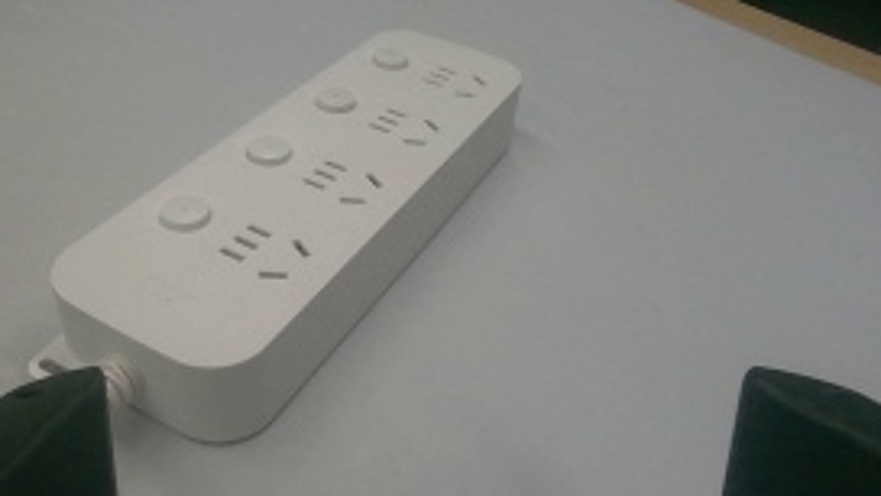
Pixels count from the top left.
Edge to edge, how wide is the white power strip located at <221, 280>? 7.2 centimetres
